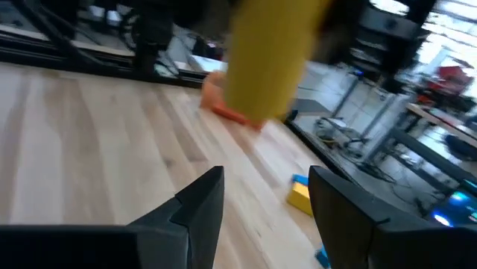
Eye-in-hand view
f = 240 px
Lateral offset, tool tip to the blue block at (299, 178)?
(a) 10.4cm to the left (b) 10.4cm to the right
b
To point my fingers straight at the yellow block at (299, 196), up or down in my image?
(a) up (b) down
b
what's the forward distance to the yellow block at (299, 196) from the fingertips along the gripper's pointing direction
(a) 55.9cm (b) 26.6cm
b
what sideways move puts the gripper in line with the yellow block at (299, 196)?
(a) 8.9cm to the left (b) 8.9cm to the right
b
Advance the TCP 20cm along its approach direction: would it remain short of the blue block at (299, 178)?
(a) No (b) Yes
b
